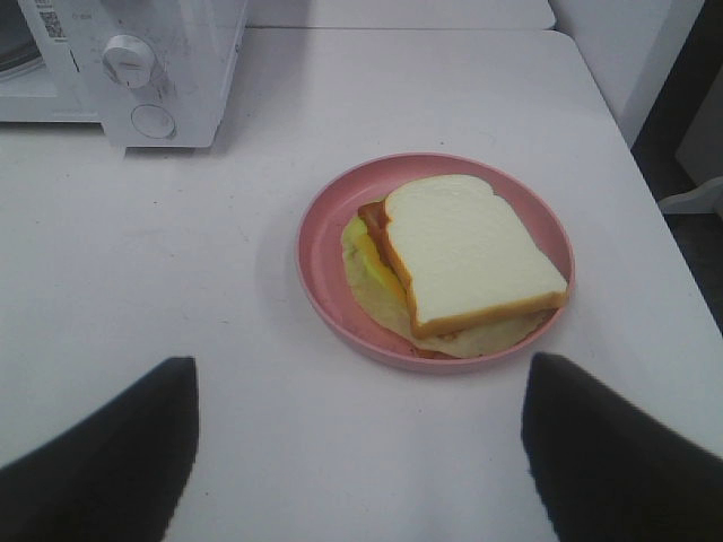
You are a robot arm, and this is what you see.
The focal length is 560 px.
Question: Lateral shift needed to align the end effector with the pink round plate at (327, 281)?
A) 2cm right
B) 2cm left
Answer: B)

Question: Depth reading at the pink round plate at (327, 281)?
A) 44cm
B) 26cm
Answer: A)

